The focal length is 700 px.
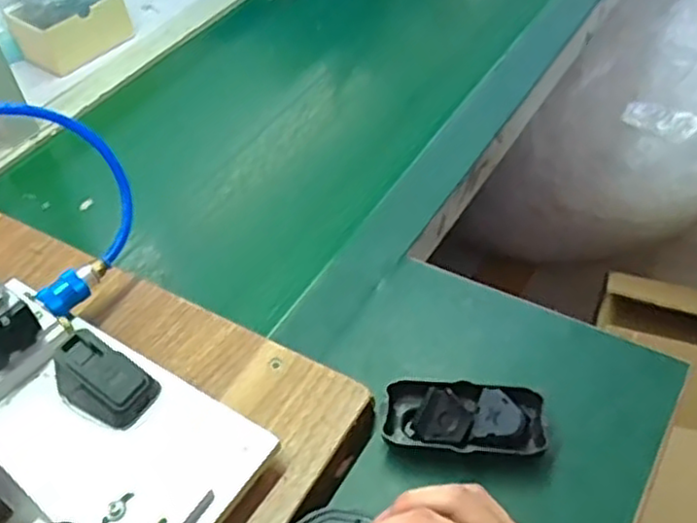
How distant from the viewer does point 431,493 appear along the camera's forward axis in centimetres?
40.0

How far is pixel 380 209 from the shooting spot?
663mm

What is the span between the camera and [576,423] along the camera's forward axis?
505 mm

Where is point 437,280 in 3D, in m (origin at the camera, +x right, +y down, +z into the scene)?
(0.076, 0.016, 0.599)

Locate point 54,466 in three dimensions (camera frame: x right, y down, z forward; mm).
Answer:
(-184, 128, 440)

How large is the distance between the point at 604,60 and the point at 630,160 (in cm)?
16.8

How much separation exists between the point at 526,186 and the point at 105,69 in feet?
2.592

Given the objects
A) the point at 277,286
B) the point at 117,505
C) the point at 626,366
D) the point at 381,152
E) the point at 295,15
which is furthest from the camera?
the point at 295,15

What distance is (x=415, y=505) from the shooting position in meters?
0.398

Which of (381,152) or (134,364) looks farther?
(381,152)

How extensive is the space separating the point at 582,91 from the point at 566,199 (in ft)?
0.769

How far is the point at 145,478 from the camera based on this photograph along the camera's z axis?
0.433 meters

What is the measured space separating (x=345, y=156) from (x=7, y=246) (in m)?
0.331

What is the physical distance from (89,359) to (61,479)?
0.258 feet

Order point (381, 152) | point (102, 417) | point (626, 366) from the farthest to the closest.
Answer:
point (381, 152)
point (626, 366)
point (102, 417)

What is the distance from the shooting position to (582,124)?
1.152 m

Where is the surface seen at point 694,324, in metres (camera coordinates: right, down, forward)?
(0.560, 0.101, 1.136)

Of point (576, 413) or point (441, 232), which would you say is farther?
point (441, 232)

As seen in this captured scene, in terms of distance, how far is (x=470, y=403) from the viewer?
0.496 meters

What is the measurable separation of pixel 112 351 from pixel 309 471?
157mm

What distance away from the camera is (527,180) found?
1.309 m

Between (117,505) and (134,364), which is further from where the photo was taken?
(134,364)

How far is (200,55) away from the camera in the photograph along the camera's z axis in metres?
0.958
